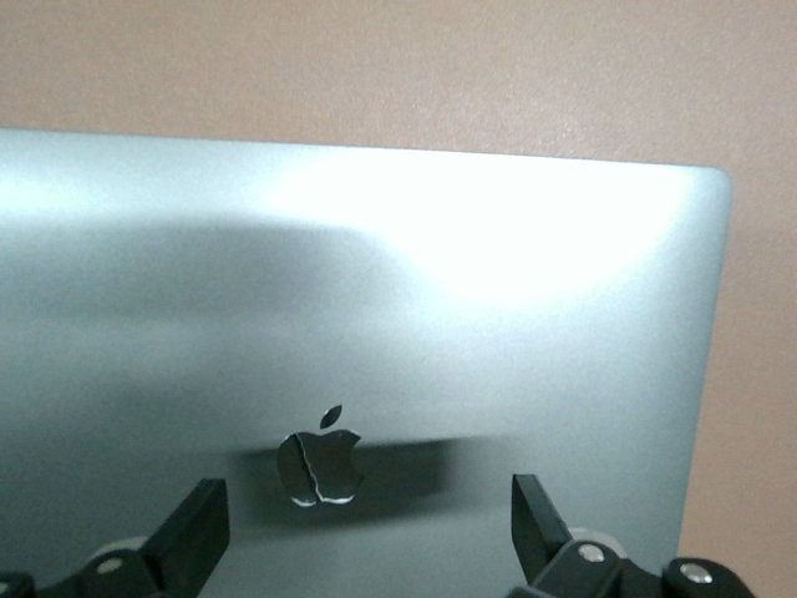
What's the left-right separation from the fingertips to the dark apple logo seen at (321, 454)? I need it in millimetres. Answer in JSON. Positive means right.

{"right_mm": -19}

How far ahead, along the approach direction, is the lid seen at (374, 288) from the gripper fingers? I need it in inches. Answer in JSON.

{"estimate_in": 0.3}

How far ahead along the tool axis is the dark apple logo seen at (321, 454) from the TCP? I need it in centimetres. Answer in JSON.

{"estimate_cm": 1.0}

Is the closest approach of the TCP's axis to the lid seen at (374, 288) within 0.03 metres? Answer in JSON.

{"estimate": false}

